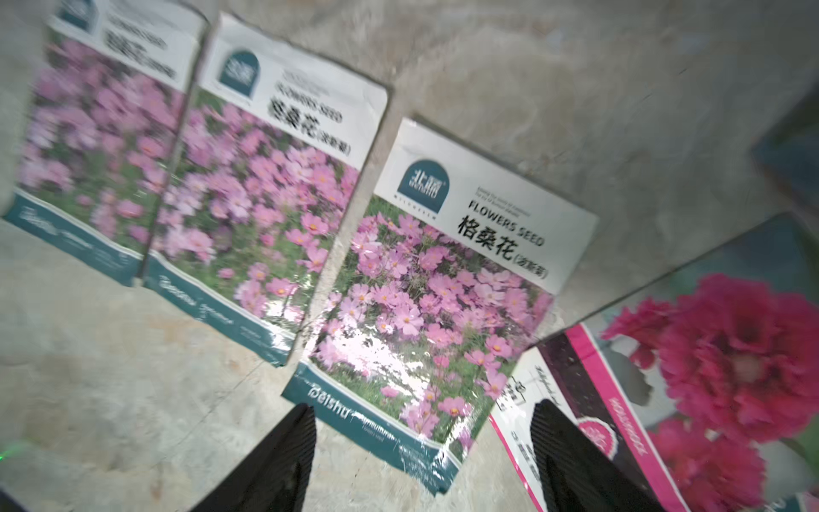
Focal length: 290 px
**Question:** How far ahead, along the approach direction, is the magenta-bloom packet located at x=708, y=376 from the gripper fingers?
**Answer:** 4.3 centimetres

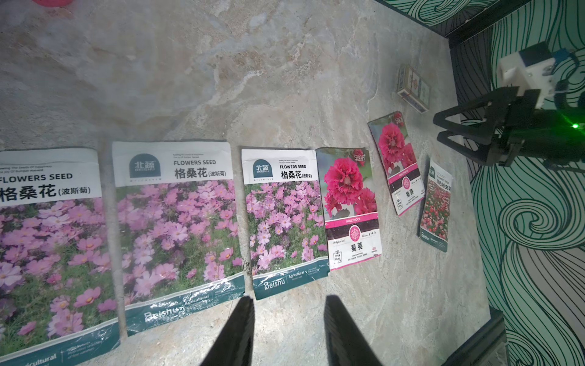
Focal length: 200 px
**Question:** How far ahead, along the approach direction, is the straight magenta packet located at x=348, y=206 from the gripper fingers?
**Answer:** 21.5 centimetres

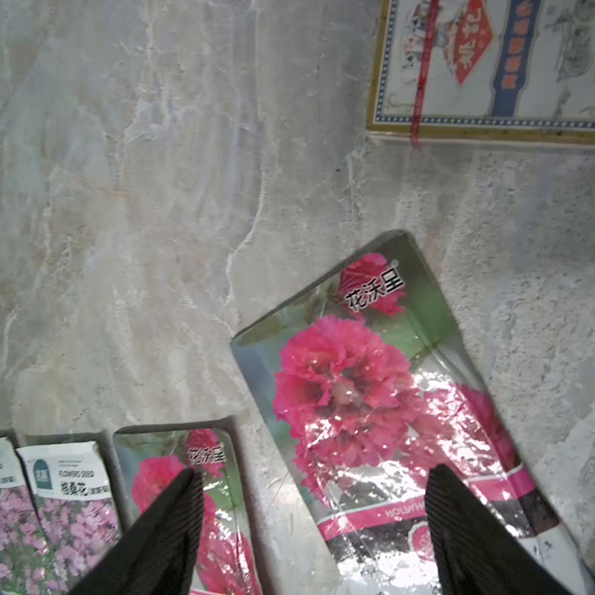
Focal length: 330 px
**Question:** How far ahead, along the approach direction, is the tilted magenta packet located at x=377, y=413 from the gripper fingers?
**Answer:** 6.1 centimetres

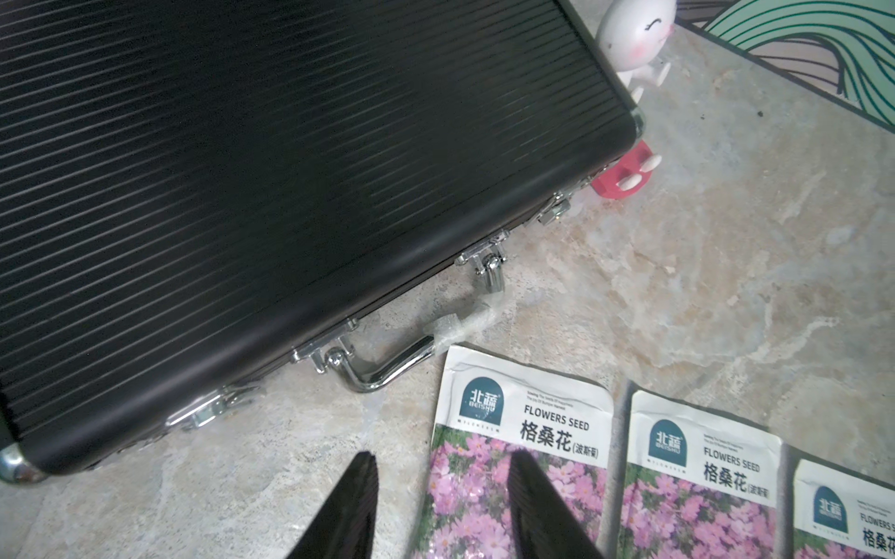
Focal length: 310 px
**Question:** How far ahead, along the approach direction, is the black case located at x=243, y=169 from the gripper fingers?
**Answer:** 7.8 centimetres

